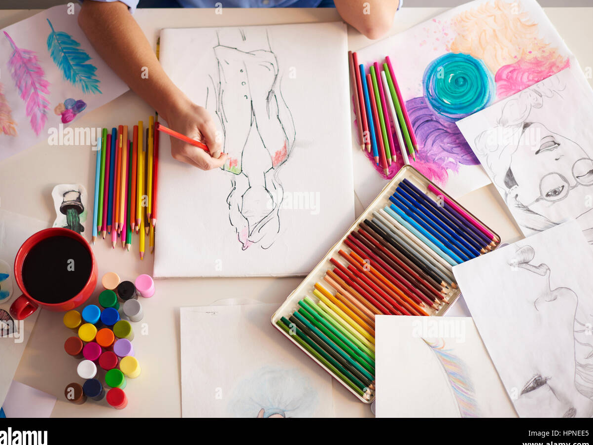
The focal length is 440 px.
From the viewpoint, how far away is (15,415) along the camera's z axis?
27.5 inches

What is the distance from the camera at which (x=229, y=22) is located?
2.98 ft

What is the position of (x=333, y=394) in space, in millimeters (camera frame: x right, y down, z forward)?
(60, 278, 712)

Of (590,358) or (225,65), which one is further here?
(225,65)

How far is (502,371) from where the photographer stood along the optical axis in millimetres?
717

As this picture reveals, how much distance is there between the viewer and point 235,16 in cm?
91

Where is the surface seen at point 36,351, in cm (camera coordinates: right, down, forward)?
(-43, 21, 73)

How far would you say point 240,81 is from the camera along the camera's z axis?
86cm

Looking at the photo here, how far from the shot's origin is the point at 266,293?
2.48 feet

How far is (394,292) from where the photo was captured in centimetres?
74

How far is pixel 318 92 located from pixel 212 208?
0.30 meters

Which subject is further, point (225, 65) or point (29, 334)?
point (225, 65)

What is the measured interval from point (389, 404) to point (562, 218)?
45 cm

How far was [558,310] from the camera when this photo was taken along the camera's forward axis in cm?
74

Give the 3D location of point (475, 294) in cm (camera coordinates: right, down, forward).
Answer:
(30, 12, 75)

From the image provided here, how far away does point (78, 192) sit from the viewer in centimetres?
81

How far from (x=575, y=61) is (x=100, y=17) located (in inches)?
36.8

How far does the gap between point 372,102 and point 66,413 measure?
2.49ft

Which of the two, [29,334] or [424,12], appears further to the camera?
[424,12]

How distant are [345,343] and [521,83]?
608 mm

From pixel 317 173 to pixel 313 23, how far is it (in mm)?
328
